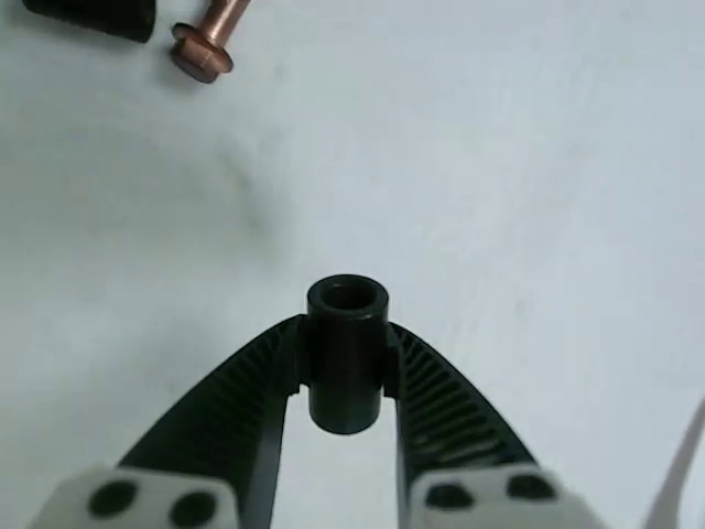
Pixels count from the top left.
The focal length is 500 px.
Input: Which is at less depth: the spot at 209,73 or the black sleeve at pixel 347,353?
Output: The black sleeve at pixel 347,353 is closest.
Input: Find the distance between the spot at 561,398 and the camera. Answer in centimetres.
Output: The spot at 561,398 sits about 19.9 cm away.
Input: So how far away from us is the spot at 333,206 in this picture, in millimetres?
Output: Approximately 178 mm.
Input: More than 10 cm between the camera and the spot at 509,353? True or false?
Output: true
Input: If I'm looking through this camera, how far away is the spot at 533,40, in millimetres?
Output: 190 mm or so.
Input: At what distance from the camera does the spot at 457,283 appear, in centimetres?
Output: Estimated at 18.9 cm.
